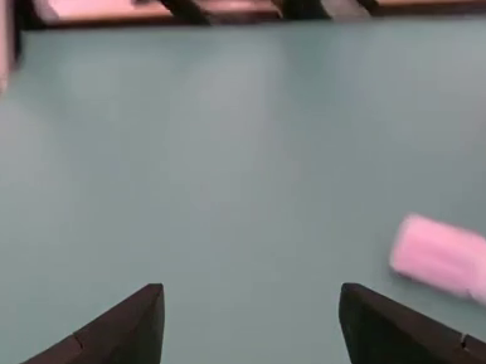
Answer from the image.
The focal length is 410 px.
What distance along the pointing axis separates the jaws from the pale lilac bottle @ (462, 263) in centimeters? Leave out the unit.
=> 9.6
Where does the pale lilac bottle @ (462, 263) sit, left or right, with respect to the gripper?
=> right
